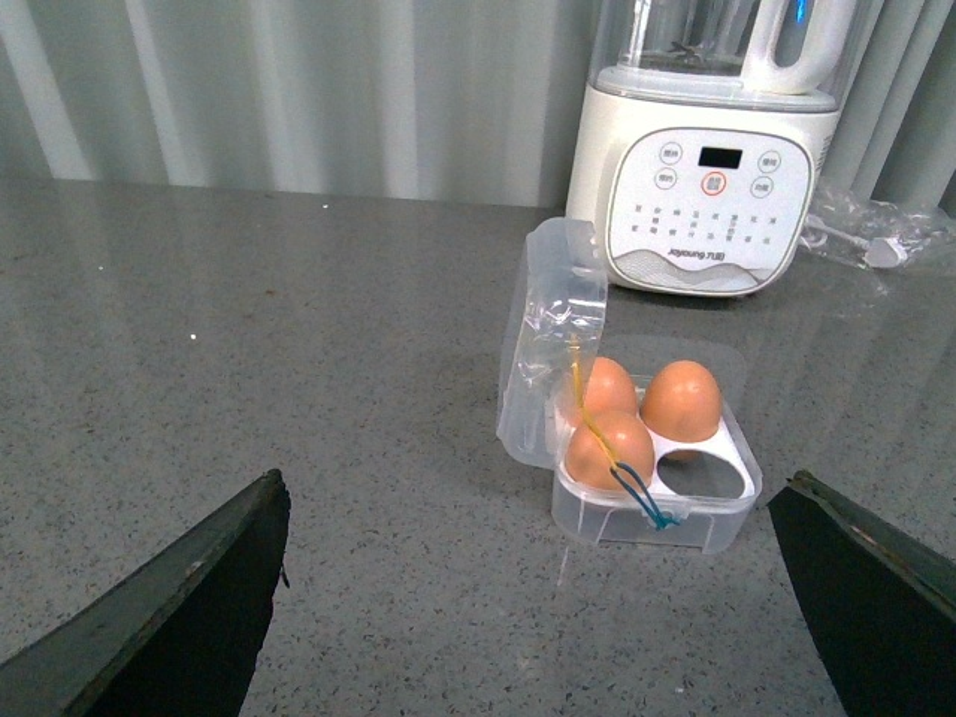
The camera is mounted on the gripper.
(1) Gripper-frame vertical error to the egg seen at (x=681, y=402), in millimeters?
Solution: 102 mm down
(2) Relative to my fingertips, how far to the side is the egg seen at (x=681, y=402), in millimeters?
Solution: 98 mm to the right
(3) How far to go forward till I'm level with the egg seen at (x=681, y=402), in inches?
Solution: 7.2 in
